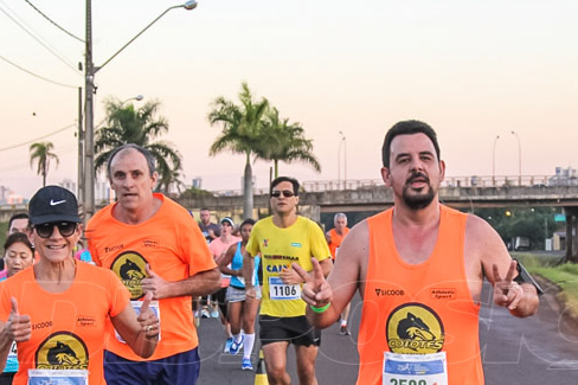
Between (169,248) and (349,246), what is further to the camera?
(169,248)

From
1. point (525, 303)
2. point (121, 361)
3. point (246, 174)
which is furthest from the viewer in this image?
point (246, 174)

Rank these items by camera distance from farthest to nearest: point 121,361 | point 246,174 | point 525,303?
point 246,174, point 121,361, point 525,303

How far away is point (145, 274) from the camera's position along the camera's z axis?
6.69 m

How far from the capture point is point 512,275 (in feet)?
16.8

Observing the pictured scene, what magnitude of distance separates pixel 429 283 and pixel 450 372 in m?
0.39

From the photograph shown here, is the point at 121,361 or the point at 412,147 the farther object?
the point at 121,361

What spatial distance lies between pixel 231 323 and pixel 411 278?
14.3 meters

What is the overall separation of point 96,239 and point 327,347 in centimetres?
1409

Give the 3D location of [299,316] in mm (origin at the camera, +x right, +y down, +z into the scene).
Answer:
(91, 1130, 10676)

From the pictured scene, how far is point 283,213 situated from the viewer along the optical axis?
1096 centimetres

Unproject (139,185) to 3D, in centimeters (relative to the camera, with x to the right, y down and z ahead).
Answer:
(-85, -4, 670)

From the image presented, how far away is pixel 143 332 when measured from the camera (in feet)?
18.4

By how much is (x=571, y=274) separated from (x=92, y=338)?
49756mm

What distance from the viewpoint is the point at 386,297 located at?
5.11 meters

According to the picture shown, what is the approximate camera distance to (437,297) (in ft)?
16.6

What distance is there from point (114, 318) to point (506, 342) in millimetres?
16919

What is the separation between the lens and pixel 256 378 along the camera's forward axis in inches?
445

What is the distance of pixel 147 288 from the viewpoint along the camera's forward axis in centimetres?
582

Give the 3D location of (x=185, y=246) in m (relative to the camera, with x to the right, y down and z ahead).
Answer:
(-0.59, 0.31, 6.77)

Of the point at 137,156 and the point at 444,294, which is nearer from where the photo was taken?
the point at 444,294

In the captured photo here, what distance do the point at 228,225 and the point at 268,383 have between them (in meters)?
7.37

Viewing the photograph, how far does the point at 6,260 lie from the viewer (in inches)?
337
